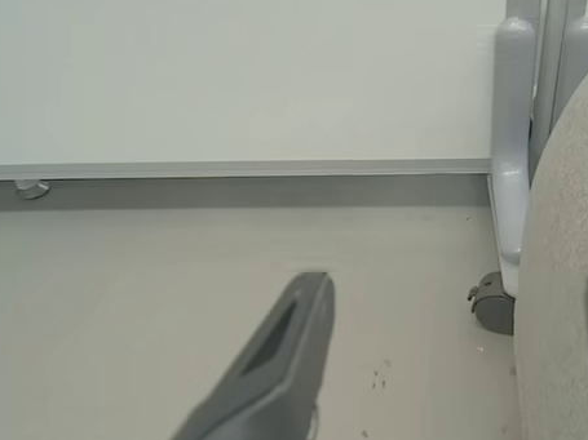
Looking through the camera, the spot at pixel column 350, row 67 is about 0.652 m away.
Of the spot at pixel column 509, row 146 and the spot at pixel column 544, row 358, the camera is farther from the spot at pixel column 509, row 146.
For the spot at pixel column 67, row 30 versus the spot at pixel column 566, row 321, the deeper object is the spot at pixel column 67, row 30.
In this image, the depth of the spot at pixel column 474, row 266 is roughly 0.659 m.
distance from the spot at pixel column 509, row 146 to the spot at pixel column 544, row 358 is roughly 0.395 m
The direct distance between the spot at pixel column 474, row 266 and the spot at pixel column 67, row 30 works out to 0.473 m.
